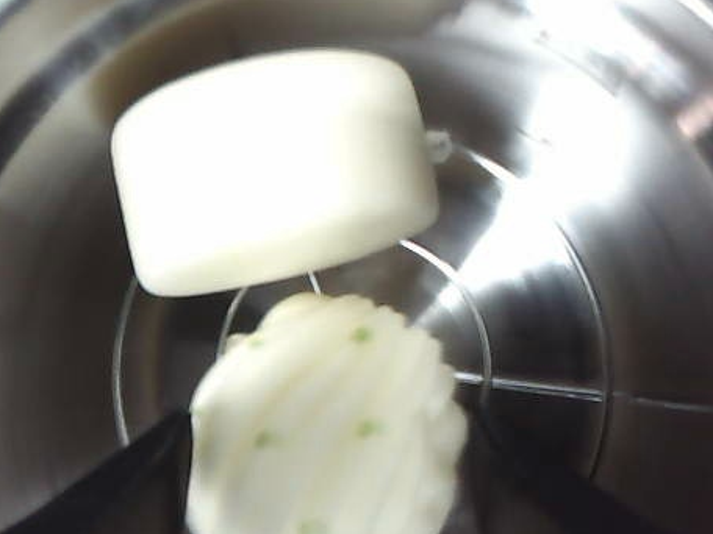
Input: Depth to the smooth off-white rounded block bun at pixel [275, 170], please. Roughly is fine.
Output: Depth: 12 centimeters.
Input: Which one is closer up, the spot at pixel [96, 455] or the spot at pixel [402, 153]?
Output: The spot at pixel [402, 153] is the nearer one.
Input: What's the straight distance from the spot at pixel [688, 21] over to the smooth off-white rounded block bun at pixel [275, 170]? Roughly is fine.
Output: Around 6 centimeters, point to point.
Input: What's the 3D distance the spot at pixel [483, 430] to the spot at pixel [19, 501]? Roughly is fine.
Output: The distance is about 9 centimeters.
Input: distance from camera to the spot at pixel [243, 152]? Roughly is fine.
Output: It's about 12 centimeters away.
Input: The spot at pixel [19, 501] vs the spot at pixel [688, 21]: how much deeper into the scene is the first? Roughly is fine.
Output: Just about 3 centimeters.
